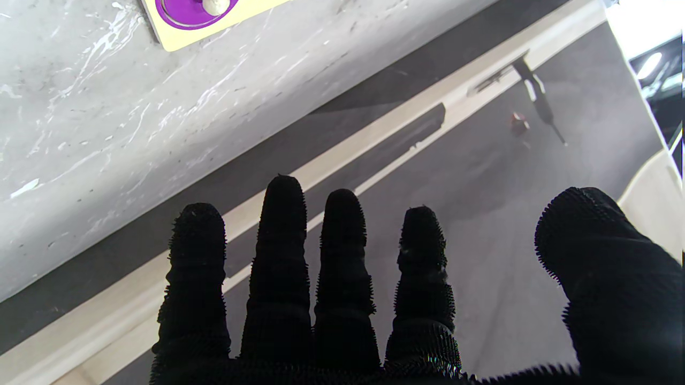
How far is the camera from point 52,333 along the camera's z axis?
363 millimetres

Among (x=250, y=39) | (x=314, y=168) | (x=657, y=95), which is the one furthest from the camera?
(x=657, y=95)

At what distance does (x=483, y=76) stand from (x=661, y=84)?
452.8cm

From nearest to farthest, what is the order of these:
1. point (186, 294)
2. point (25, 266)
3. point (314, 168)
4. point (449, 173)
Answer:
1. point (186, 294)
2. point (25, 266)
3. point (314, 168)
4. point (449, 173)

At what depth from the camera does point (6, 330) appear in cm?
34.9

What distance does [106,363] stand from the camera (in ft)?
1.230

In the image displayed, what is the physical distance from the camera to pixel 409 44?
0.534 m

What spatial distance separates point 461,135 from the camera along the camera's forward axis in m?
0.648

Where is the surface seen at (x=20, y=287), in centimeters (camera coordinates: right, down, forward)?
(-38.9, 11.3, 35.0)

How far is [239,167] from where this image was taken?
481 mm

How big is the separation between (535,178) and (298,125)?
23.30 inches

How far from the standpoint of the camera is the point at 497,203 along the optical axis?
2.195 feet

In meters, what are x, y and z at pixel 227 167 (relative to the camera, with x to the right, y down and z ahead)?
(-0.179, -0.046, 0.474)

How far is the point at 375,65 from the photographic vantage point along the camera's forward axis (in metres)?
0.524

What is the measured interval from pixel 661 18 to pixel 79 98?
4.600 meters

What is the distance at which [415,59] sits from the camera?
1.991 ft

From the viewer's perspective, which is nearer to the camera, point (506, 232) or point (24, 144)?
point (24, 144)

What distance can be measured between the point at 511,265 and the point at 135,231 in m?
0.739

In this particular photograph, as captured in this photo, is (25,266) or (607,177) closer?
(25,266)

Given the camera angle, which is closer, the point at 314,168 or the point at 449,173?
the point at 314,168

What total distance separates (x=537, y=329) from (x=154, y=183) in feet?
2.703

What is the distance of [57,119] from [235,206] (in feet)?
1.038

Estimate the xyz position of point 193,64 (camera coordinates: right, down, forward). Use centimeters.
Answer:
(-10.0, -9.0, 20.1)
